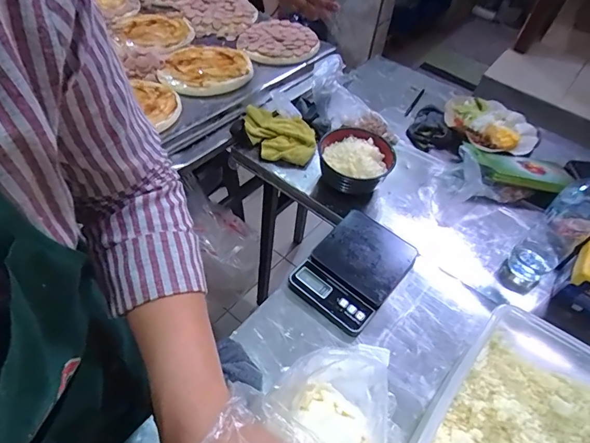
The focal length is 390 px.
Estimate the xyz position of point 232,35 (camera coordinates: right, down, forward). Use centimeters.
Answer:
(-15.6, -46.3, 98.1)

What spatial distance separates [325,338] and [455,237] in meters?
0.352

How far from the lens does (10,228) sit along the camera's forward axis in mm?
209

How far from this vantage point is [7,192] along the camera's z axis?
0.680 feet

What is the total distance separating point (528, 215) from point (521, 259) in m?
0.143

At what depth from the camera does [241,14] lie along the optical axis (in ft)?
3.370

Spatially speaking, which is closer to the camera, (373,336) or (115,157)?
(115,157)

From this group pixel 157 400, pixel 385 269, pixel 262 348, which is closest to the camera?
pixel 157 400

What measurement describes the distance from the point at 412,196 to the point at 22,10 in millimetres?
691

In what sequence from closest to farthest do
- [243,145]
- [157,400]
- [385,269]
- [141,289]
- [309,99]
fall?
[157,400] → [141,289] → [385,269] → [243,145] → [309,99]

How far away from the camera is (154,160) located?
0.341m

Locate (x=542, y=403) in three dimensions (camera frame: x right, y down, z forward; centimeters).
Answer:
(28.7, 21.0, 45.5)

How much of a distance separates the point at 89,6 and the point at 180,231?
175mm

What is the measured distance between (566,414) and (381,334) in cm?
22.4

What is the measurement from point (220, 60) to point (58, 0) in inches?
27.73

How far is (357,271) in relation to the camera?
0.586 m

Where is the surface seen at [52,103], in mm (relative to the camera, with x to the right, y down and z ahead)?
(-137, -67, 222)

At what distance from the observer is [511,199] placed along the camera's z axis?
78.5 cm

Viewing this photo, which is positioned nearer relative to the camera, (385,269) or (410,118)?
(385,269)

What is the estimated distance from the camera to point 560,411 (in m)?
0.445

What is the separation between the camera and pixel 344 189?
0.723 m

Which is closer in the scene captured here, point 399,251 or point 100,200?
point 100,200

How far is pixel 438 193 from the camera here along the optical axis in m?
0.767
